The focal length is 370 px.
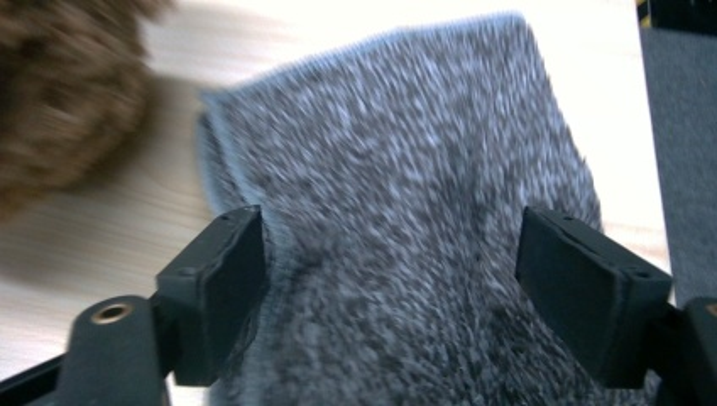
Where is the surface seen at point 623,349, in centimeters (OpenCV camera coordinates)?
(4.5, 2.5, 6.2)

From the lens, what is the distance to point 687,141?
91.4 centimetres

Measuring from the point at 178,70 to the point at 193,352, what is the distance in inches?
5.81

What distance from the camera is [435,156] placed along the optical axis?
0.372 feet

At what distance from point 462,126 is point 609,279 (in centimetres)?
7.0

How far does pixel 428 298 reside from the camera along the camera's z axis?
95 mm

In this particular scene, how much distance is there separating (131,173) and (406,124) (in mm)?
111

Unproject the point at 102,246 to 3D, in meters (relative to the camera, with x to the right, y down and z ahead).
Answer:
(-0.095, 0.016, 0.135)

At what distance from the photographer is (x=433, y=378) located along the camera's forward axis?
0.292ft

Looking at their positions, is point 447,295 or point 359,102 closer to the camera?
point 447,295

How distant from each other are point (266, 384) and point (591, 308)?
7.3 centimetres

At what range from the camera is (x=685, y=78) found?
3.240 feet

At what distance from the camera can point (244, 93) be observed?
133 millimetres

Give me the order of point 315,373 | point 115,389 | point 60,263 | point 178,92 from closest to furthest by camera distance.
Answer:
point 115,389
point 315,373
point 60,263
point 178,92

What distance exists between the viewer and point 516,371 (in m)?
0.089

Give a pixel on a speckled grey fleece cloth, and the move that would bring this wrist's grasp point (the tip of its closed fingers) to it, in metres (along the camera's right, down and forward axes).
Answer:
(396, 186), offset (0.003, -0.011, -0.003)

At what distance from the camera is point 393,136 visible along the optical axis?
0.119 m

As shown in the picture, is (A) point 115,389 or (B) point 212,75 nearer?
(A) point 115,389
